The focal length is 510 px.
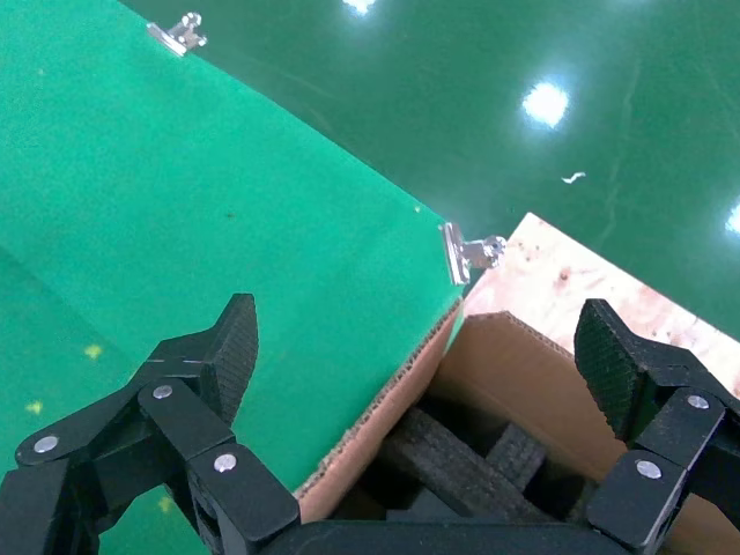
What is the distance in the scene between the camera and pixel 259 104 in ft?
2.05

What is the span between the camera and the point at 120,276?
55.4cm

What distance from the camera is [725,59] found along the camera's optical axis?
62.3 centimetres

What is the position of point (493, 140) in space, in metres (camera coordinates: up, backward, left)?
(0.164, -0.600, -0.148)

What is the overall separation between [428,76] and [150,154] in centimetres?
35.2

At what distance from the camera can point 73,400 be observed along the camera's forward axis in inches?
20.06

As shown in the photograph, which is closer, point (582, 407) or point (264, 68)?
point (582, 407)

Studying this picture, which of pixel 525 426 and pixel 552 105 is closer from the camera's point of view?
pixel 525 426

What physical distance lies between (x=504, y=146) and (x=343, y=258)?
23.7 centimetres

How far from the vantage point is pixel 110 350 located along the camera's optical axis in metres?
0.53

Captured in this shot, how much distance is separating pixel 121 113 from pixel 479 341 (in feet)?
1.73

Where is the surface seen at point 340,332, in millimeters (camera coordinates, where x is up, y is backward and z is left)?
(-57, -522, 30)

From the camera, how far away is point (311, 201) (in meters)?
0.57

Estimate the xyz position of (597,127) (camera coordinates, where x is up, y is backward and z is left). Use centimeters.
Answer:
(18.1, -59.8, -27.4)

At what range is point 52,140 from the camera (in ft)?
2.03

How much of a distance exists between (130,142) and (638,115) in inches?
24.25

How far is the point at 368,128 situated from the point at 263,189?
0.15 metres

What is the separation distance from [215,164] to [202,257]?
0.12 metres

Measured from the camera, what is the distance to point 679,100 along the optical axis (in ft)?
1.99

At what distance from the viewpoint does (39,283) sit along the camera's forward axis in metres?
0.55

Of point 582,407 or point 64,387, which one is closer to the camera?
point 582,407
